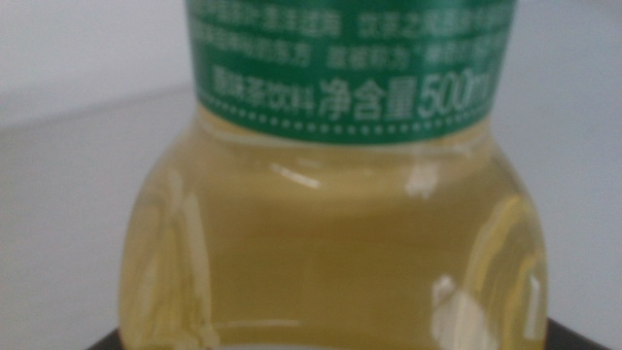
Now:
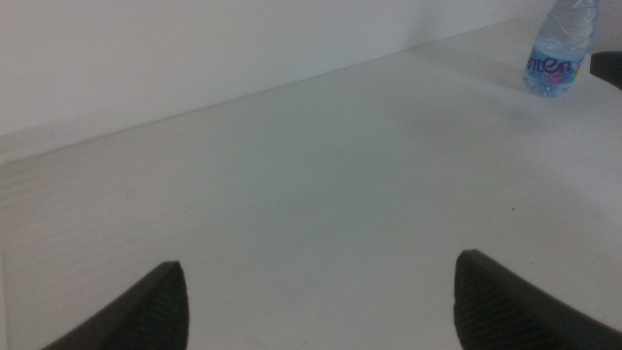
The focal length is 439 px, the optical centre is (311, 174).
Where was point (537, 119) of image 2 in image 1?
out of view
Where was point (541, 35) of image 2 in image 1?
out of view
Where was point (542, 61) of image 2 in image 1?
out of view
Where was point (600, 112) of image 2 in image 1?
out of view
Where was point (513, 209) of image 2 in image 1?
out of view
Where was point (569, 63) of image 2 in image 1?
out of view
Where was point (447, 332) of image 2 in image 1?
out of view
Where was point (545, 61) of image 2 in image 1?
out of view
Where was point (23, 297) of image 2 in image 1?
out of view
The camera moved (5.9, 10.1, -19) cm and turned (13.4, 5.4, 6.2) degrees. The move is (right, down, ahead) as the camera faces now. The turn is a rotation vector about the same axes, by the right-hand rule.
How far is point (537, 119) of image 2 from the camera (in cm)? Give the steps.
Same point in image 1: out of view, so can't triangulate
Depth by eye ≈ 57.8 cm
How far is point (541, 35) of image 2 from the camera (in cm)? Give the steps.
Same point in image 1: out of view, so can't triangulate
Depth by eye ≈ 57.7 cm
